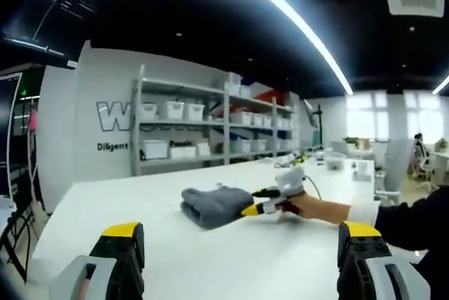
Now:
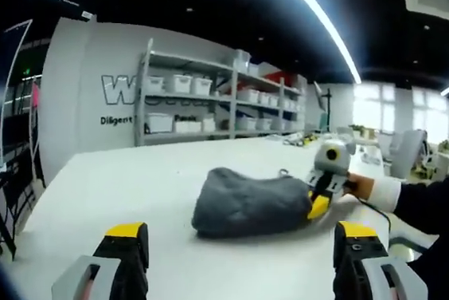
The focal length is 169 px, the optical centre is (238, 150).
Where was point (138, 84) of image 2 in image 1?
[133, 111]
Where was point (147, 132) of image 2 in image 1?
[143, 159]
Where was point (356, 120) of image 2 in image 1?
[350, 133]
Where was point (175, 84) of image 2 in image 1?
[168, 110]
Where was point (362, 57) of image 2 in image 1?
[351, 68]
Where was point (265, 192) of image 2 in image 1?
moved
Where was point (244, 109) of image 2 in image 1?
[238, 131]
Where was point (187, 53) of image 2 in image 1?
[179, 78]
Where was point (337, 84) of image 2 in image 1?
[328, 98]
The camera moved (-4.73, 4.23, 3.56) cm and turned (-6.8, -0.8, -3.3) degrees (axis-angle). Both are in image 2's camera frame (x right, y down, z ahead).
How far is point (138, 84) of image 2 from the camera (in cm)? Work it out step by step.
Match in image 1: (133, 111)
Lens distortion: too large to triangulate
Depth ≈ 215.9 cm
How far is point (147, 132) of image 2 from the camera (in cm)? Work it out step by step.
Match in image 1: (143, 159)
Lens distortion: too large to triangulate
Depth ≈ 217.1 cm
